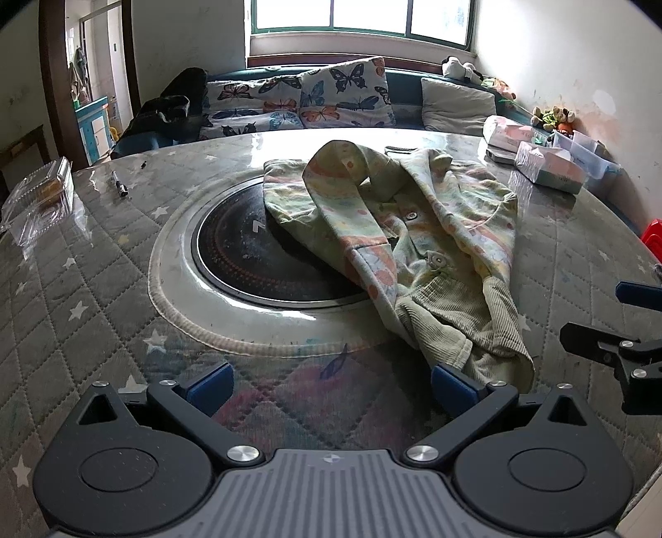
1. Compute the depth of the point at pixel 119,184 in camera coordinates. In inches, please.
14.4 in.
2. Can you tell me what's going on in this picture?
A robot gripper faces a round table with a grey quilted cover, where a crumpled pastel garment lies partly over a dark round inset, with a sofa and window behind.
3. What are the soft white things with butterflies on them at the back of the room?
Cushions on a sofa
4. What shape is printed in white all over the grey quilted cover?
Stars
